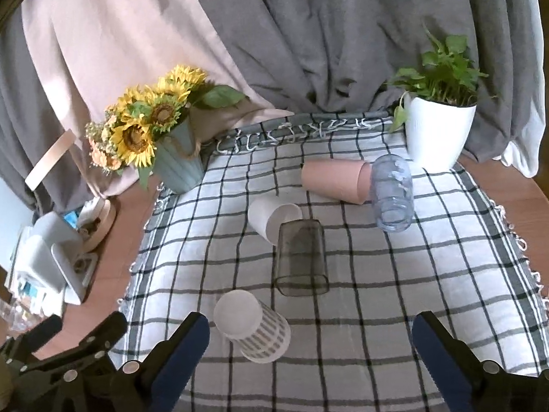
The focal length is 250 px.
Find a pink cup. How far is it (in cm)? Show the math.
Location: (335, 179)
Opposite edges: (334, 199), (337, 159)
Span in pixels = sqrt((337 - 334)^2 + (199 - 159)^2) = 40 px
True span: about 6.6 cm
Distance from the camera = focal length * true span / span in pixels = 250 * 6.6 / 40 = 41.2 cm
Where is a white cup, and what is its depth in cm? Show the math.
Location: (272, 216)
Opposite edges: (256, 231), (284, 202)
Span in pixels = sqrt((284 - 256)^2 + (231 - 202)^2) = 40 px
True span: about 6.0 cm
Distance from the camera = focal length * true span / span in pixels = 250 * 6.0 / 40 = 37.5 cm
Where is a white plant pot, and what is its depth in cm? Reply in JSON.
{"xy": [436, 133], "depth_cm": 37.3}
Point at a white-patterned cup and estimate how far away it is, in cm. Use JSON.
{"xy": [253, 329], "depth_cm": 23.2}
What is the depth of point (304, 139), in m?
0.560
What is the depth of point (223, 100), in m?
0.441
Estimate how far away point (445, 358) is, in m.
0.073
